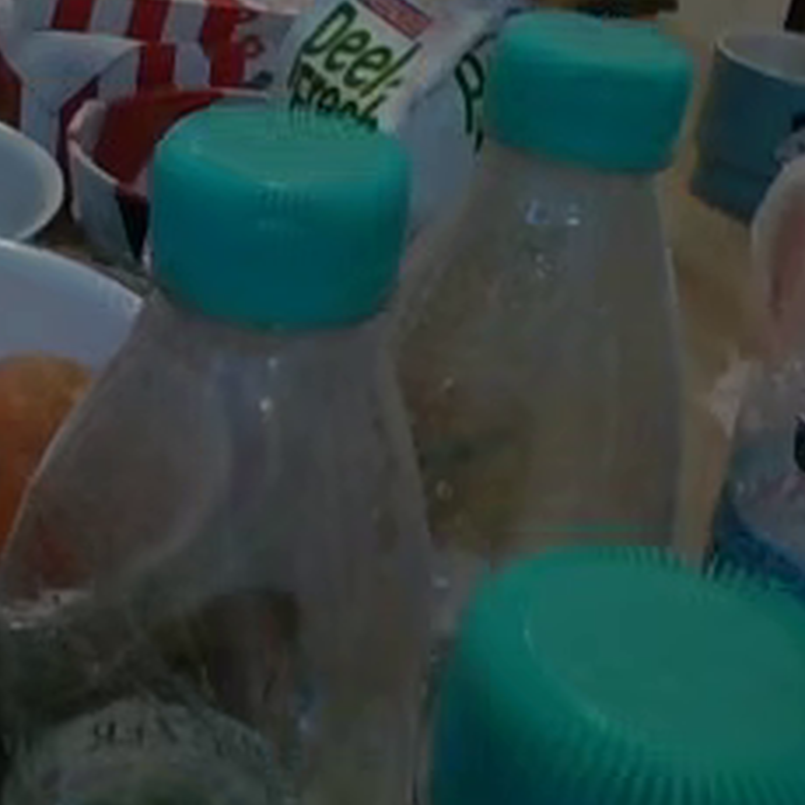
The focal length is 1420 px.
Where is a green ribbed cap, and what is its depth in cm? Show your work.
Position in the image: (582, 92)
Opposite edges: (491, 77), (682, 104)
Apparent span = sqrt((682 - 491)^2 + (104 - 77)^2) = 193 px
True span ≈ 2.8 cm
Distance from the camera = focal length * true span / apparent span = 1420 * 2.8 / 193 = 20.6 cm
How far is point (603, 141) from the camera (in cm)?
20.8
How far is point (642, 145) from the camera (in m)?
0.21
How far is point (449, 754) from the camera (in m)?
0.09
